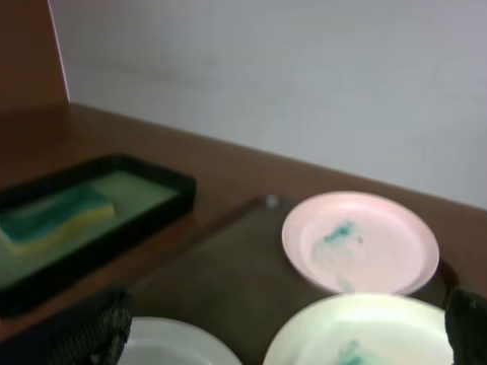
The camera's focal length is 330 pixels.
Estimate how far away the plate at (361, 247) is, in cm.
41.0
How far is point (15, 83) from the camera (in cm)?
85.4
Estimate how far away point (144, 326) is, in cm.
27.7
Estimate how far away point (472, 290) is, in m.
0.382
